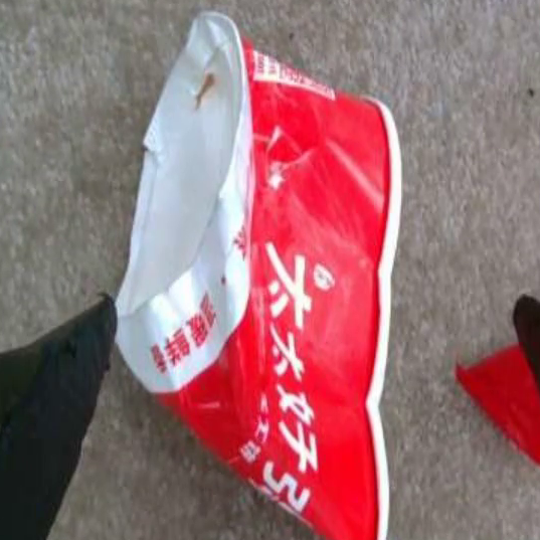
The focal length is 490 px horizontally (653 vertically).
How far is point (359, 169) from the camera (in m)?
0.204
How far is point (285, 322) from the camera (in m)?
0.177
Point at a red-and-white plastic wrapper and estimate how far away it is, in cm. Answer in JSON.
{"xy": [255, 296], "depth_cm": 14.7}
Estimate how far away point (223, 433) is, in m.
0.145
